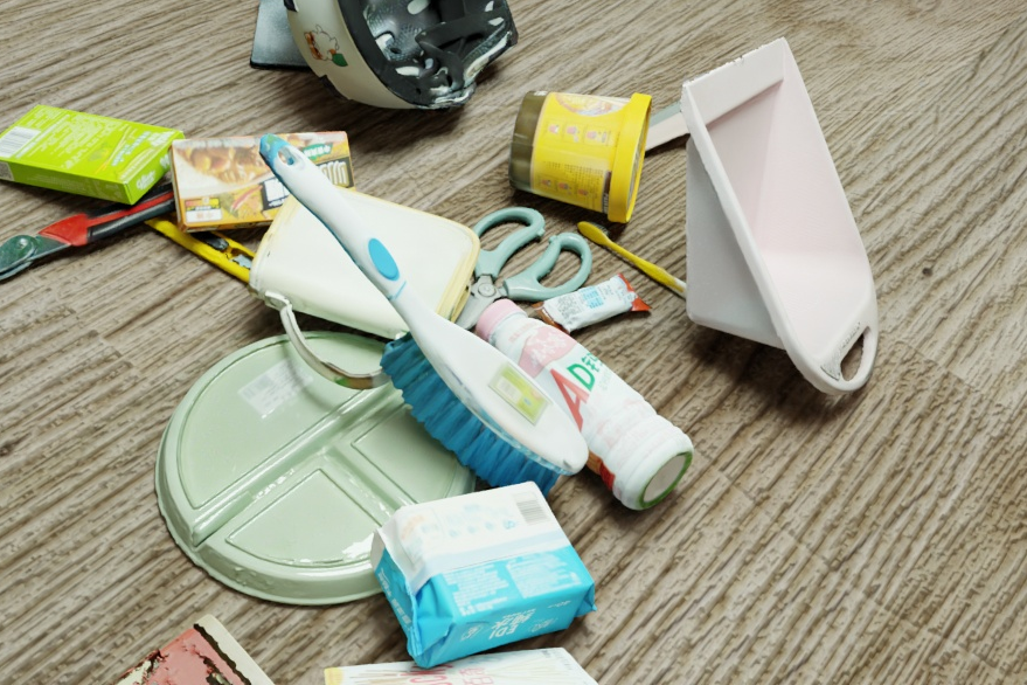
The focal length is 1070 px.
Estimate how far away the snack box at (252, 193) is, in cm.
92.1
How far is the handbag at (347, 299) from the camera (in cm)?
84.1
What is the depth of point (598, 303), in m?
0.90
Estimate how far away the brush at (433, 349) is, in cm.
73.4
